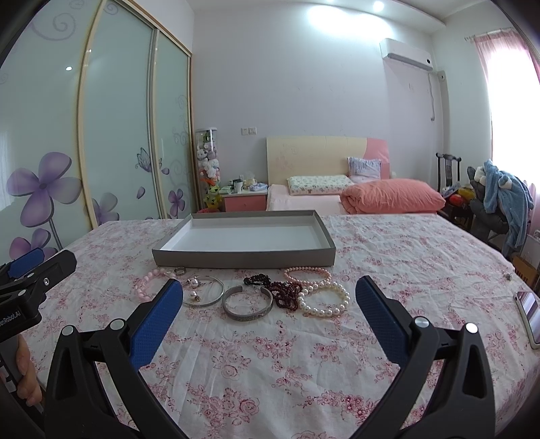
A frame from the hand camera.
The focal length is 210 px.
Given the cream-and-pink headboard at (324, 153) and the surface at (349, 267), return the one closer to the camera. The surface at (349, 267)
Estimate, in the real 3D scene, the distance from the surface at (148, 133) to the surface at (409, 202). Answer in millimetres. 2010 mm
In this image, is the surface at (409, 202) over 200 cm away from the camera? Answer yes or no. No
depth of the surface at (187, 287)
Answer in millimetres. 295 mm
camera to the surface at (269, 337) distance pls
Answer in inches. 8.1 in
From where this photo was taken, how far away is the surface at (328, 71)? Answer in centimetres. 195.7 cm
